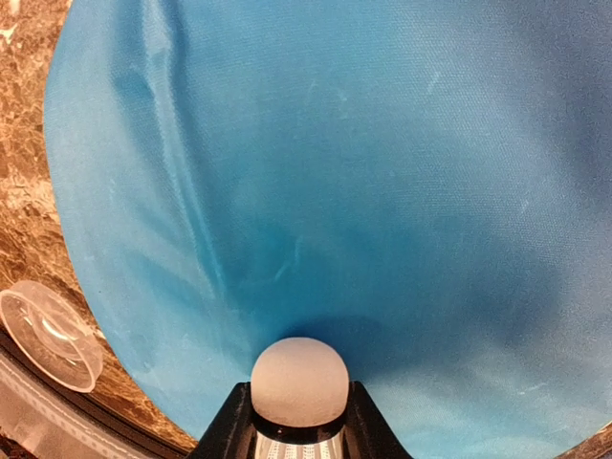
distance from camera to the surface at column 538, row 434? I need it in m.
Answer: 0.088 m.
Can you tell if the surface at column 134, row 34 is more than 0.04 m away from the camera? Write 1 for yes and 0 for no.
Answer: 1
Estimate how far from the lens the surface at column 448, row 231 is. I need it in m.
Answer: 0.068 m.
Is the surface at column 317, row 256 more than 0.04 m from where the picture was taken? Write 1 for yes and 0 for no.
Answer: 1
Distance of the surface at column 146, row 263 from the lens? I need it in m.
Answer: 0.081 m.
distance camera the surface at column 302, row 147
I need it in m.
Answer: 0.064 m.
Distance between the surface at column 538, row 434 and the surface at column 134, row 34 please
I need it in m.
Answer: 0.181 m.
